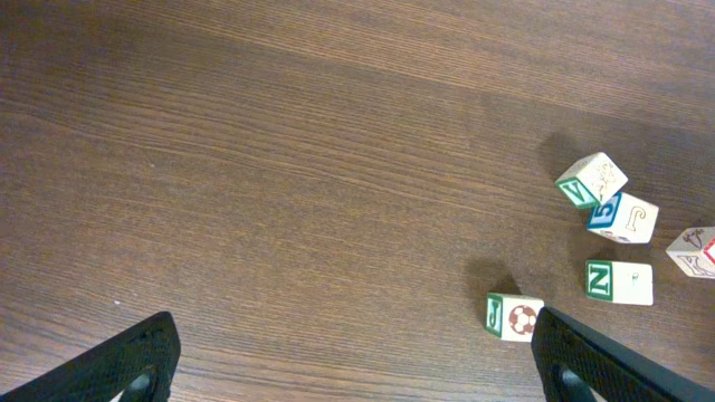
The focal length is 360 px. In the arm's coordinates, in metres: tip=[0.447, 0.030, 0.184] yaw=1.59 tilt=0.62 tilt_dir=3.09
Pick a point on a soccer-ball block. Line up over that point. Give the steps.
Soccer-ball block: pixel (512, 308)
Spot straight below the gripper: (345, 285)
Offset right in the image ≈ 0.119 m
Offset up in the image ≈ -0.014 m
Image right, in the arm's axes = (cos(yaw), sin(yaw)) = (cos(1.59), sin(1.59)) = (-0.019, 1.000)
Image up, in the arm's axes = (-sin(yaw), cos(yaw)) = (-1.000, -0.019)
Move = offset right × image right + offset up × image up = 0.119 × (-0.019, 1.000) + (-0.014) × (-1.000, -0.019) = (0.012, 0.119) m
New position = tip + move = (0.447, 0.030) + (0.012, 0.119) = (0.459, 0.149) m
Length of the move = √(0.012² + 0.119²) = 0.120 m
Already lined up (within 0.02 m)? 0.120 ≥ 0.02, so no
